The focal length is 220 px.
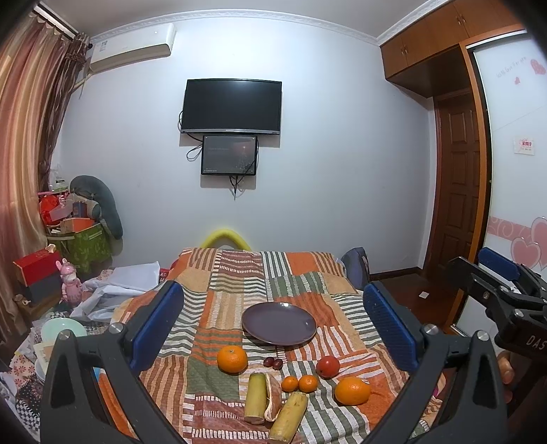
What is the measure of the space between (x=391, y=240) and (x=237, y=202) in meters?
1.508

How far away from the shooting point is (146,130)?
1.355 m

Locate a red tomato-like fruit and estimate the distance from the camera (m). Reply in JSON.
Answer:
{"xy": [328, 366], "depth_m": 0.349}

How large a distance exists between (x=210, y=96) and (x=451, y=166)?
2.249 m

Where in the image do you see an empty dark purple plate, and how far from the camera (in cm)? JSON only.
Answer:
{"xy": [278, 324], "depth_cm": 52.4}

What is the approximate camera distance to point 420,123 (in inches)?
67.66

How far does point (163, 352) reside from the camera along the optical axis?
37.1cm

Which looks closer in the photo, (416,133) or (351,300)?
(351,300)

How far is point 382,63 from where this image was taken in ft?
5.007

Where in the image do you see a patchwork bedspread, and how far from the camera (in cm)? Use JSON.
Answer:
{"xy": [238, 275], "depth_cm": 77.2}

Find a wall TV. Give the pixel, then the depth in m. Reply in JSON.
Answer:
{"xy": [232, 106], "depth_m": 1.373}

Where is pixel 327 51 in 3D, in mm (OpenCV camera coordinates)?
(474, -1511, 1438)

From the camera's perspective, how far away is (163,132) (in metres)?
1.386

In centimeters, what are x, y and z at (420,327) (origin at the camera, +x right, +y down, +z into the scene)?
(6.1, 4.4, 6.7)

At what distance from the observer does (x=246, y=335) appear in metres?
0.477

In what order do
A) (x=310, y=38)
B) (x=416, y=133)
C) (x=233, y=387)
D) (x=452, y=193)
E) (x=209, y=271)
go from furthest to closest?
1. (x=416, y=133)
2. (x=452, y=193)
3. (x=310, y=38)
4. (x=209, y=271)
5. (x=233, y=387)

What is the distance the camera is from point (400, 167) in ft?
5.813

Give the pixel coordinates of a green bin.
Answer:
(85, 244)

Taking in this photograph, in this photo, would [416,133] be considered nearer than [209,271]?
No

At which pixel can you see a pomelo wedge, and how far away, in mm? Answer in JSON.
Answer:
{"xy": [273, 398], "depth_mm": 262}

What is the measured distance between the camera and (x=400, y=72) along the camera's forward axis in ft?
4.392

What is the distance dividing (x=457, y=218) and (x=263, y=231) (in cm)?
184.8

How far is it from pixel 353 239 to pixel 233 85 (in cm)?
160.8
